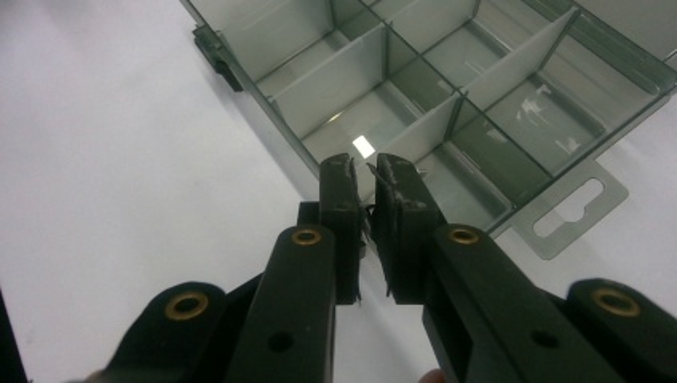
**Question:** In terms of distance to the camera, which is greater: pixel (x=53, y=78) or pixel (x=82, y=321)? Reply in plain English.
**Answer:** Pixel (x=53, y=78), it's more distant.

**Question:** In terms of distance to the camera, which is greater: pixel (x=417, y=256) or pixel (x=514, y=120)? Reply in plain English.
**Answer:** Pixel (x=514, y=120), it's more distant.

**Question:** In terms of distance to the camera, which is greater: pixel (x=152, y=190) or pixel (x=612, y=225)? Reply in plain English.
**Answer:** Pixel (x=152, y=190), it's more distant.

**Question:** How distant is pixel (x=82, y=321) from pixel (x=152, y=190) (millimetres)? Reply in plain English.
**Answer:** approx 74 millimeters

